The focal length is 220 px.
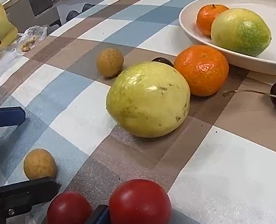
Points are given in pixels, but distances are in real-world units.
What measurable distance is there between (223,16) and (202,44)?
0.035m

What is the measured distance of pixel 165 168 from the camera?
149 millimetres

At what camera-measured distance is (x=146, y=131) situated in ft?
0.482

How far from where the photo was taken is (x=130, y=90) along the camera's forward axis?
13.9 cm

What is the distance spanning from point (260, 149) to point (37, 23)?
201.5 centimetres

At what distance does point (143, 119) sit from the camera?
0.140 meters

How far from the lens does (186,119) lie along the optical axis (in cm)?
17.4

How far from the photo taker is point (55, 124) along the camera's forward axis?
217mm

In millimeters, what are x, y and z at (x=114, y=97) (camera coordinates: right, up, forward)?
(-16, 10, 147)

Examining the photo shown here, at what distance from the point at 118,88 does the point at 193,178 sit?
0.253 ft

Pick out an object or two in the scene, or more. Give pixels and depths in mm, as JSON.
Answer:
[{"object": "red tomato", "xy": [139, 208], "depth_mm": 106}, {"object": "large yellow-green fruit", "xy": [148, 99], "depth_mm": 136}]

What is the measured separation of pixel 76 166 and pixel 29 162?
4.0cm

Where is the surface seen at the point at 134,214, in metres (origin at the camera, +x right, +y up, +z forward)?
(-0.004, -0.051, 0.104)

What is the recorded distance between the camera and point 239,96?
177 millimetres

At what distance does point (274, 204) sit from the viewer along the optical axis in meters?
0.108

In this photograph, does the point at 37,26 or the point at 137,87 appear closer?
the point at 137,87

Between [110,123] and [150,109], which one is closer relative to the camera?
[150,109]

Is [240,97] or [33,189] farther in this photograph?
[240,97]
